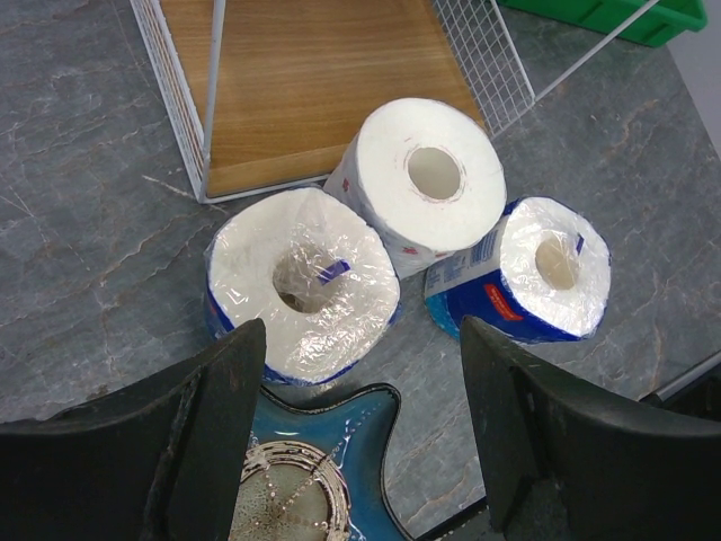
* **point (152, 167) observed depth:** 33.7 centimetres.
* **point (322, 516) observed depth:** 31.5 centimetres.
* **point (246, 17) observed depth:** 38.5 centimetres.
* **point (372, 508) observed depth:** 31.4 centimetres.
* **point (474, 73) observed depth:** 49.1 centimetres.
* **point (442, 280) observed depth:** 37.1 centimetres.
